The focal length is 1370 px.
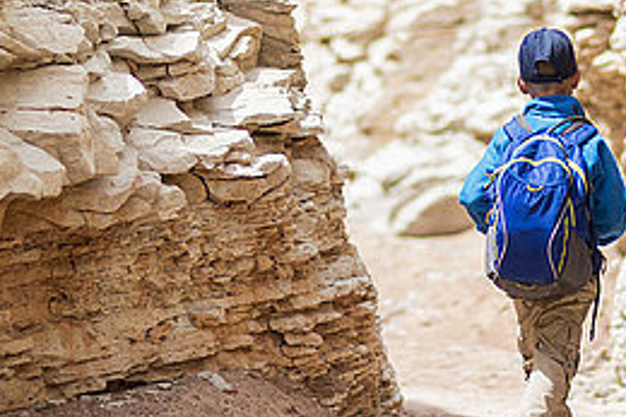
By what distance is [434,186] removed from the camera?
40.6ft

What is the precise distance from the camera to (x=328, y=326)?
5.76m

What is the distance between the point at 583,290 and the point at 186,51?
173 cm

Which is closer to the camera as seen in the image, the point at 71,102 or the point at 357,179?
the point at 71,102

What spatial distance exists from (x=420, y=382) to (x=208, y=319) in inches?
121

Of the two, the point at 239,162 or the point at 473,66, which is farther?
the point at 473,66

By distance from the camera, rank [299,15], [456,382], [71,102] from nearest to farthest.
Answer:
[71,102] → [456,382] → [299,15]

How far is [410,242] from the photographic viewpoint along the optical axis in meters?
12.2

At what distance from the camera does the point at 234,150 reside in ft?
17.4

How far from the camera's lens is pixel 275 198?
547 cm

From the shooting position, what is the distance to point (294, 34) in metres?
5.98

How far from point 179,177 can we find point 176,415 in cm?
89

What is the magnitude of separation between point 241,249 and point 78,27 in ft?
3.70

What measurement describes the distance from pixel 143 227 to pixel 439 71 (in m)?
8.46

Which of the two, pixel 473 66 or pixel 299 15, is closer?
pixel 473 66

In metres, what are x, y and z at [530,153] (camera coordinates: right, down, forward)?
(0.77, -0.19, 4.83)

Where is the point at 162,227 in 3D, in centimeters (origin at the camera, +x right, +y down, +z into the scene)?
(-54, 7, 511)

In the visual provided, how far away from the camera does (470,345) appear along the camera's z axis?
9.43 metres

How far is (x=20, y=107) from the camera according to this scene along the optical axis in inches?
179

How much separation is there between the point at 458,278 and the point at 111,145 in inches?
256

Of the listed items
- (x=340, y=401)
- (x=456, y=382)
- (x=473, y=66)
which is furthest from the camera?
(x=473, y=66)

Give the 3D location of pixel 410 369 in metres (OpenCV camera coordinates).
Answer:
(0.61, 1.00, 8.59)

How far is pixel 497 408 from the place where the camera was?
712cm
